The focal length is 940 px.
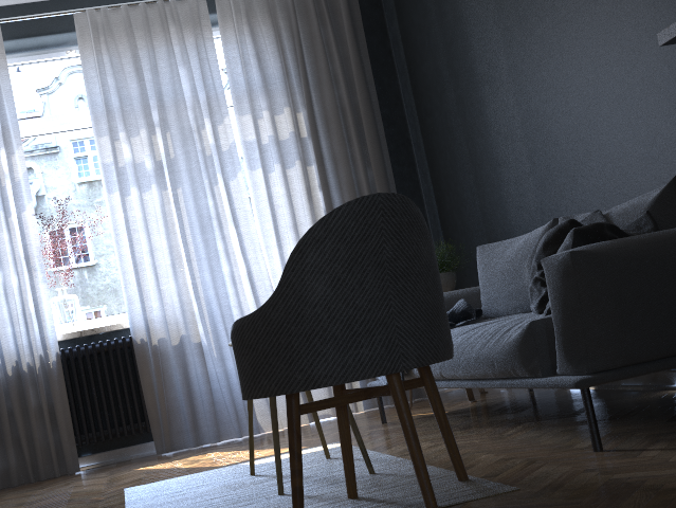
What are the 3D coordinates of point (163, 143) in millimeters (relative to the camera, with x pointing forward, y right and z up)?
(5759, -1076, 681)

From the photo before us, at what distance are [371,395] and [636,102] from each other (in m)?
1.97

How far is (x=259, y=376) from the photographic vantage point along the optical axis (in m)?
2.43

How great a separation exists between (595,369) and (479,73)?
9.08 feet

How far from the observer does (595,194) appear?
427 cm

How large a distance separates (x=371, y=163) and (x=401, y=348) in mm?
3745

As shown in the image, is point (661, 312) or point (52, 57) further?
point (52, 57)

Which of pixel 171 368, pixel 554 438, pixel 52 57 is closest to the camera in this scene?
pixel 554 438

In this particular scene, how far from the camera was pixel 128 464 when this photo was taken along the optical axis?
5357 millimetres

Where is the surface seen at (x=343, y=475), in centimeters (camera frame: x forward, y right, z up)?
(322, 2, -77)

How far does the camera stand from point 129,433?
5581mm

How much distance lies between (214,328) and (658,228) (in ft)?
10.2

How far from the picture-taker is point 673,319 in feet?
9.12

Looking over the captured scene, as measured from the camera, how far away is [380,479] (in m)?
2.98

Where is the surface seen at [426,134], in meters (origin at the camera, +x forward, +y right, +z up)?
(6.10, 0.56, 0.76)

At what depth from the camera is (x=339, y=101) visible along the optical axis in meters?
6.10

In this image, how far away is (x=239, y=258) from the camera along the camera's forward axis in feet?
19.1

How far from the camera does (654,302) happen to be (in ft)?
9.07

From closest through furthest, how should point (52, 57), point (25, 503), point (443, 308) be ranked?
point (443, 308)
point (25, 503)
point (52, 57)

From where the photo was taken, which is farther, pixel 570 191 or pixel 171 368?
pixel 171 368

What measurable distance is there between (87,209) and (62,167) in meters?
0.31

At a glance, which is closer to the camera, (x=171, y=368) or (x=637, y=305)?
(x=637, y=305)

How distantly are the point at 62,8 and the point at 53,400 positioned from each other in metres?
2.48
